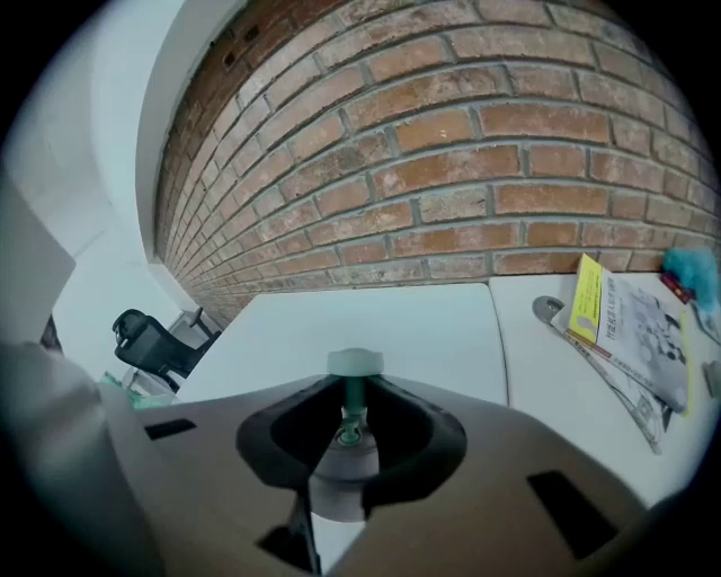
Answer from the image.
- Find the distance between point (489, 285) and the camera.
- 28.2 cm
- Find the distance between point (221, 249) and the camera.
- 57.6 cm
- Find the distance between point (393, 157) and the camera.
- 21.7 cm
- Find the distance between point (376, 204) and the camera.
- 28.1 cm
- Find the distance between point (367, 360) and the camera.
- 10.4 cm
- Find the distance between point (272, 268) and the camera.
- 52.8 cm
